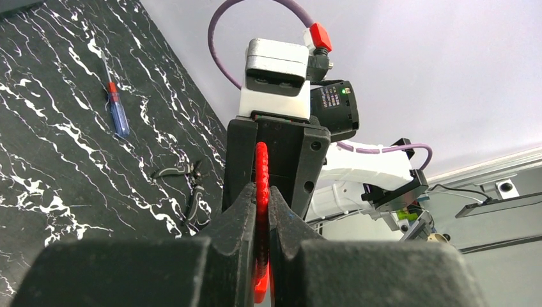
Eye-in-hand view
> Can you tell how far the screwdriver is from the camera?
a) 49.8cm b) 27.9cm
a
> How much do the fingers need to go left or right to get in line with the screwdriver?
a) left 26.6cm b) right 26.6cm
a
